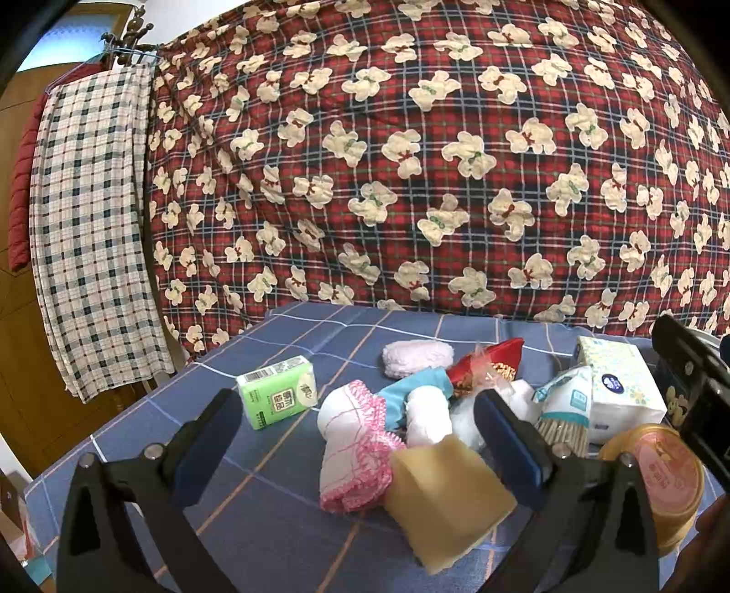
Estimate how far from the lens the tabletop @ (283, 524) is.
A) 22.7 cm B) 14.1 cm
Answer: B) 14.1 cm
Tell me how far into the scene the surface at (218, 439) sits, measured from the camera.
A) 13.4 cm B) 8.2 cm C) 5.0 cm D) 22.0 cm
Answer: B) 8.2 cm
what depth is the surface at (464, 524) at
A) 4.5 cm B) 36.9 cm C) 9.1 cm D) 18.3 cm
Answer: C) 9.1 cm
I'm wondering how far the surface at (354, 71) is from the tabletop @ (283, 524).
A) 57.0 cm B) 124.2 cm
Answer: A) 57.0 cm
At what distance from the camera does the surface at (327, 457) appear?
A) 67.2 cm B) 8.3 cm C) 16.6 cm D) 33.4 cm
Answer: C) 16.6 cm
What is the Euclidean distance between the surface at (218, 439) and the surface at (327, 457)?
A) 10.3 cm B) 4.8 cm
Answer: A) 10.3 cm
